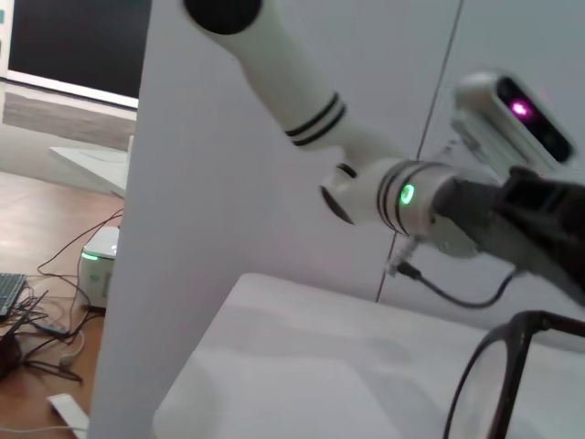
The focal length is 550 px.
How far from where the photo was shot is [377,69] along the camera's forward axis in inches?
26.97

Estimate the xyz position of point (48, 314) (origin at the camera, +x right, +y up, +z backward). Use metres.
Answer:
(-0.676, -0.252, -1.513)

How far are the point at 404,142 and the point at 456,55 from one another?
12.0cm

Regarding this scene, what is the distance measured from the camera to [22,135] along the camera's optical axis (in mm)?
2538

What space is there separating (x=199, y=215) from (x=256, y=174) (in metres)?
0.09

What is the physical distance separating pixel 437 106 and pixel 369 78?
9.2cm

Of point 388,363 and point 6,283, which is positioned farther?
point 6,283

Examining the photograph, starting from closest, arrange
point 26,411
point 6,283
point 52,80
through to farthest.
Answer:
1. point 26,411
2. point 6,283
3. point 52,80

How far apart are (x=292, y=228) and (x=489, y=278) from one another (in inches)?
11.07

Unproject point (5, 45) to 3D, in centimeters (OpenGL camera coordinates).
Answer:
(-131.2, 78.6, -249.3)

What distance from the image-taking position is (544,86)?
686mm

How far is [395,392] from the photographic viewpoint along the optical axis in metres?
0.54

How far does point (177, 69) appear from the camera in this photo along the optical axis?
2.262 ft

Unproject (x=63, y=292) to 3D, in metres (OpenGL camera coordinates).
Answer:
(-0.695, -0.210, -1.650)

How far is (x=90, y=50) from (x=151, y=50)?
202.4 cm

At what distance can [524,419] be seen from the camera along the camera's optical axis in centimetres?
54.2

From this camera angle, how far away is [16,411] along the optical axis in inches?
44.14

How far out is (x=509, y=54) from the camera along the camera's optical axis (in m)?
0.68

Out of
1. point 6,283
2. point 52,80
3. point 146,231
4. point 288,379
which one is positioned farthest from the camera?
point 52,80

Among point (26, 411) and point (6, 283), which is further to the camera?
point (6, 283)

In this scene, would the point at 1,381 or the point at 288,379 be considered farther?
the point at 1,381

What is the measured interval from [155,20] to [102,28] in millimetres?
2008

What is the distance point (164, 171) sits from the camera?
71.7 centimetres
